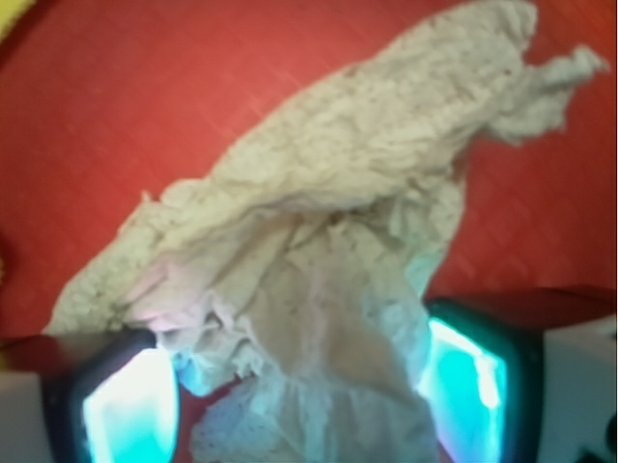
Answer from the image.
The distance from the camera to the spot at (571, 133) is 7.0 centimeters.
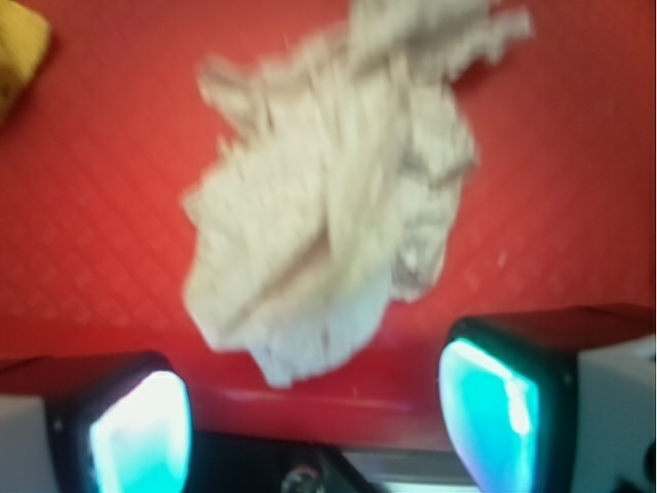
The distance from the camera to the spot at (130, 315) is 9.4 centimeters.
